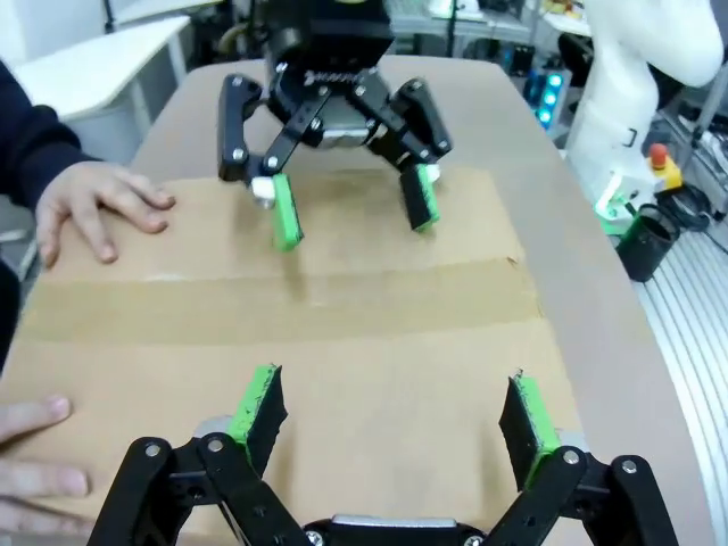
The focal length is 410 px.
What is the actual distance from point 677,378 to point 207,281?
1.917 feet

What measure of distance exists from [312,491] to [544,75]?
6.865 ft

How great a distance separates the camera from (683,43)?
355 millimetres

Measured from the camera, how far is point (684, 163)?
72.7 cm

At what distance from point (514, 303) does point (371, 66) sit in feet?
0.565

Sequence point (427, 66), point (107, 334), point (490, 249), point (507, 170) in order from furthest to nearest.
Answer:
1. point (427, 66)
2. point (507, 170)
3. point (490, 249)
4. point (107, 334)

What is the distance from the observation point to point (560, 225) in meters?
0.423

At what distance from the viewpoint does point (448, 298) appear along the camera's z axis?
0.235 meters

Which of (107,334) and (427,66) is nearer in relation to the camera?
(107,334)

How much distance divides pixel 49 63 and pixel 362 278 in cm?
140.4

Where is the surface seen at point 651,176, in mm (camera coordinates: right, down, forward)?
(512, -183, 599)

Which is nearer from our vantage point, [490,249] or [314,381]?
[314,381]

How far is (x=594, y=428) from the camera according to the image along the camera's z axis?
0.282 metres

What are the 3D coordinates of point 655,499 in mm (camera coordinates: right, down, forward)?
(70, 53, 71)

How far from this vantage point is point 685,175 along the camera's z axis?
734 mm

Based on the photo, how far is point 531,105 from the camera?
185.5 centimetres

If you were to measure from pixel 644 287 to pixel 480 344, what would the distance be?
505mm

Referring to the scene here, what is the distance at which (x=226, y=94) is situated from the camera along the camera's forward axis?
0.688 ft

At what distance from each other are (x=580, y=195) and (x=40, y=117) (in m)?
0.604

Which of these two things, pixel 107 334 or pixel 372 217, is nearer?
pixel 107 334

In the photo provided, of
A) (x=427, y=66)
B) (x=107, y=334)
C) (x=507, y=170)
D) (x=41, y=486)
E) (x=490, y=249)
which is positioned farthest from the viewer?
(x=427, y=66)

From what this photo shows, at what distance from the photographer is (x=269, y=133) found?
52.8 cm

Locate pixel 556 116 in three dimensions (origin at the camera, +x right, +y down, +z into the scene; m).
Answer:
(0.974, -0.823, 1.831)
